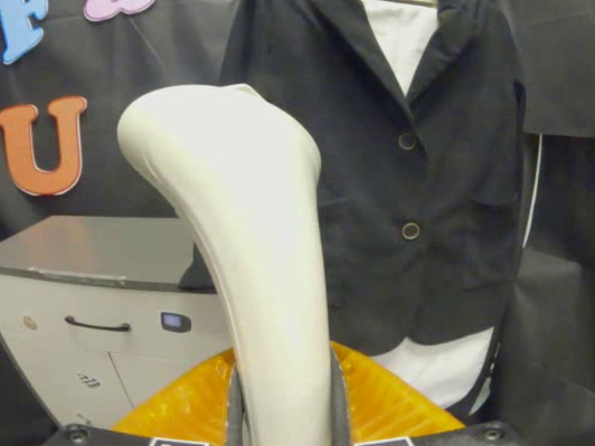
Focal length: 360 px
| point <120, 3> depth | 25.5 in |
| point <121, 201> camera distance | 33.0 in |
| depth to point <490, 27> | 16.3 in |
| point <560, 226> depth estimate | 34.6 in |
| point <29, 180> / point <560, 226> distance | 60.4 in |
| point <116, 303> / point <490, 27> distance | 28.7 in |
